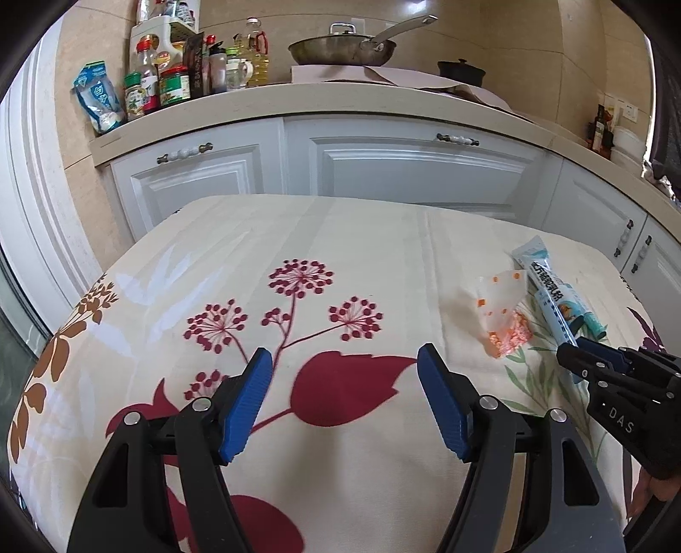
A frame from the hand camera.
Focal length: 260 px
depth at the spot at pixel <258, 374>:
0.100 metres
the spot at pixel <510, 176> camera depth:
0.609 metres
farther of the spot at pixel <388, 135> and the spot at pixel <398, 327>:
the spot at pixel <388, 135>
estimated depth of the spot at pixel <360, 109>:
0.420 metres
the spot at pixel <391, 255> z-depth:
0.257 metres
the spot at pixel <213, 152> z distance from camera:
0.406 metres
